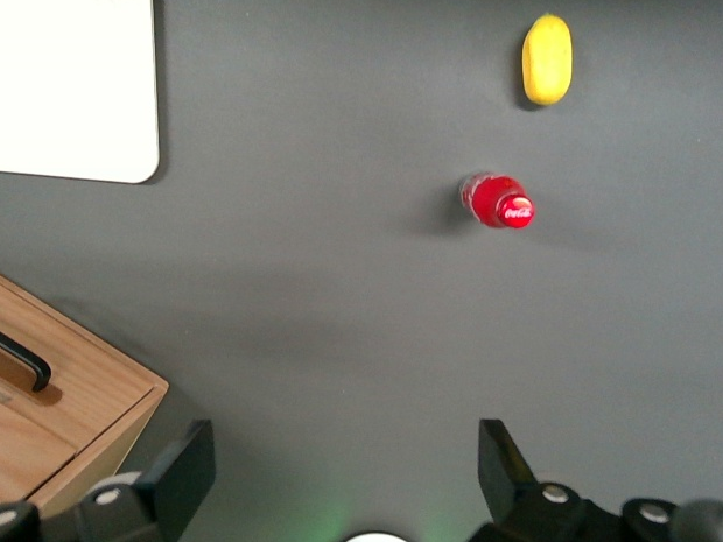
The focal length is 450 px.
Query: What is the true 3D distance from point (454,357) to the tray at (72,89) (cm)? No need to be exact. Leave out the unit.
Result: 57
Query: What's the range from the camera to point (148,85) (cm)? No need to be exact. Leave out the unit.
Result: 53
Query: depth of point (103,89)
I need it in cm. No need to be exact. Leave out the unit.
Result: 53
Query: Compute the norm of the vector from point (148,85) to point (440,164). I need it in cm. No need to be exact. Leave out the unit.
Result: 35
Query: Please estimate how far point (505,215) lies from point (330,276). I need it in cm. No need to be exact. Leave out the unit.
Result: 27
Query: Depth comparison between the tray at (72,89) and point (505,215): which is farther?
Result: tray at (72,89)
